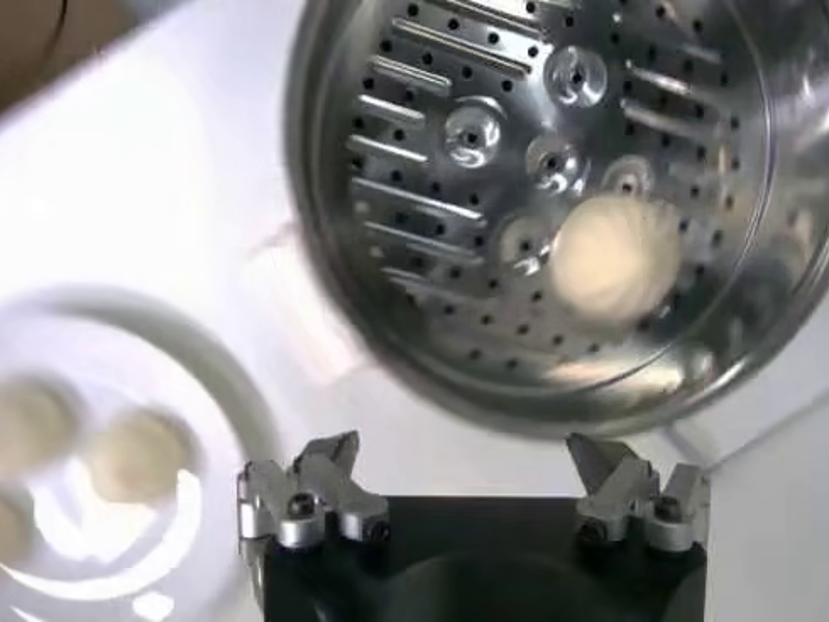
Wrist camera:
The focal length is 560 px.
I need the actual distance from the bun at 618,259 to the pot at 401,220, not the on-screen one.
I'd say 13.0 centimetres.

